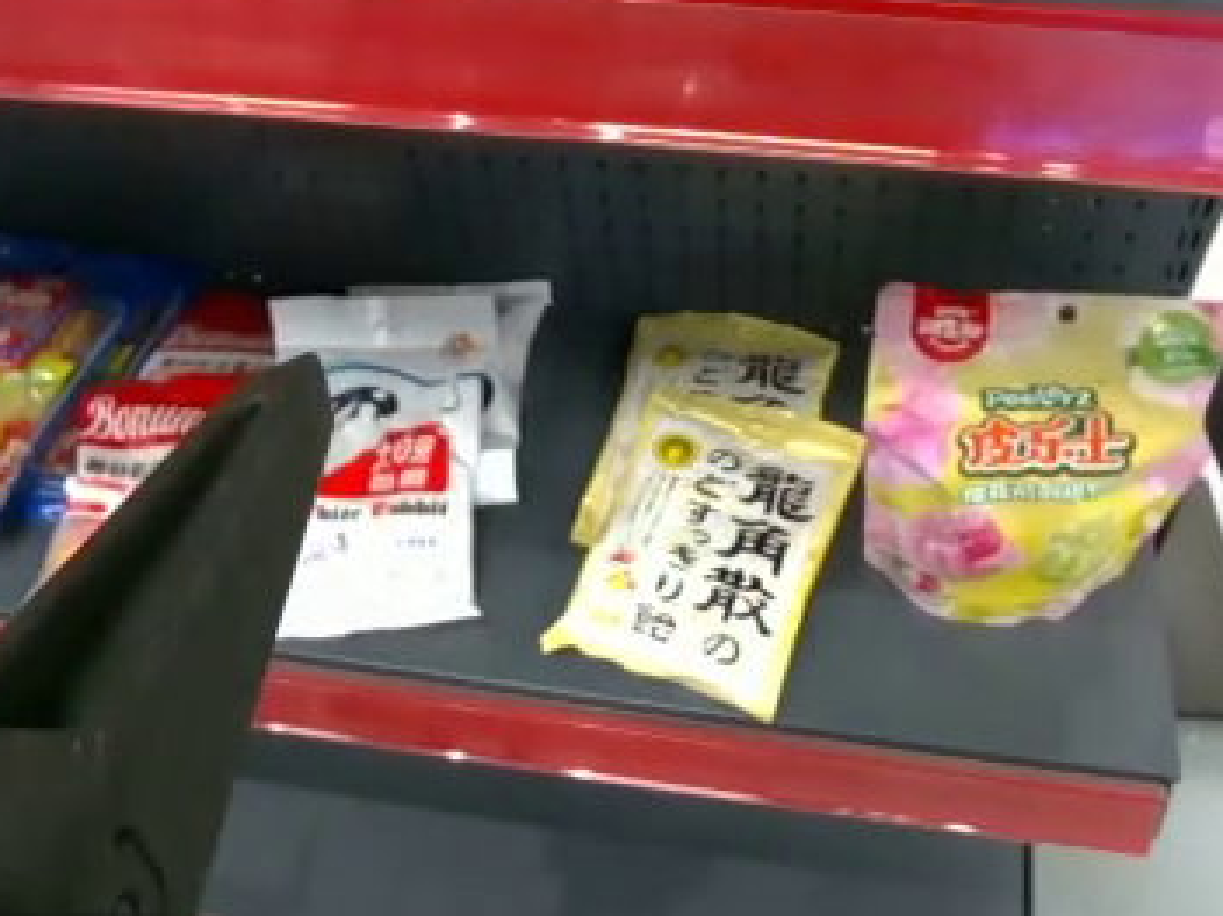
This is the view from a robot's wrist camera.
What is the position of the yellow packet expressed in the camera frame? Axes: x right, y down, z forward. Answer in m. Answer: [0.009, 0.070, 0.630]
